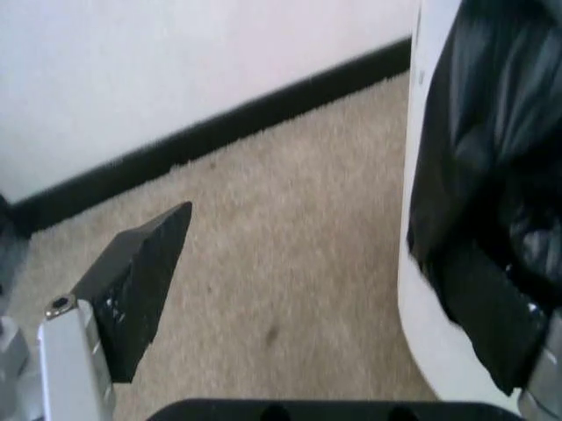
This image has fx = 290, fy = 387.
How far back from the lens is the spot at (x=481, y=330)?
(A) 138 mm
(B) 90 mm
B
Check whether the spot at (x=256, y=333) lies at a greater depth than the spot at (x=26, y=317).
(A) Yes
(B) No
B
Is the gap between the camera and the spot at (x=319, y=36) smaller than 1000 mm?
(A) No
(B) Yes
B
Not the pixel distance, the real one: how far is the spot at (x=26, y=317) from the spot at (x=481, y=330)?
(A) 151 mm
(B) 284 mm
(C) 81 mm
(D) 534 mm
D
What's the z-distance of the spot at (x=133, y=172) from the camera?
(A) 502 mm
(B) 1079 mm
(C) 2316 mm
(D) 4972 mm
A
